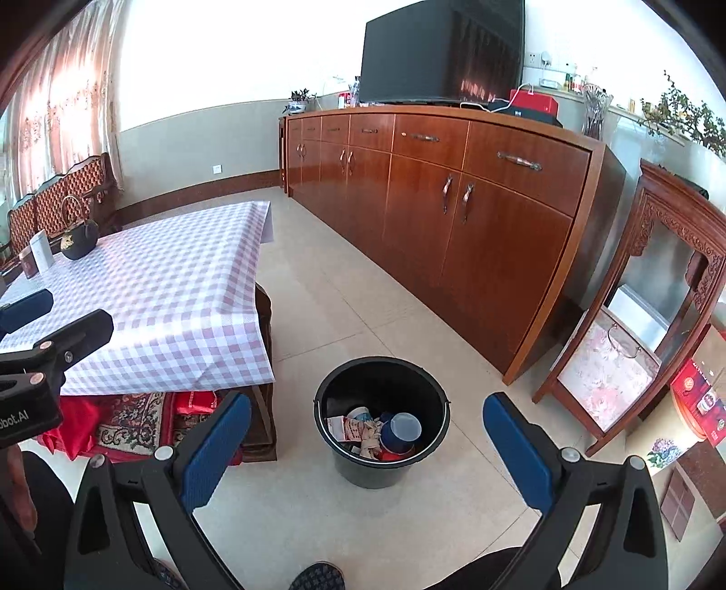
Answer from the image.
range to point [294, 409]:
720 millimetres
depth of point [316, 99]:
2074 millimetres
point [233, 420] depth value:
91 millimetres
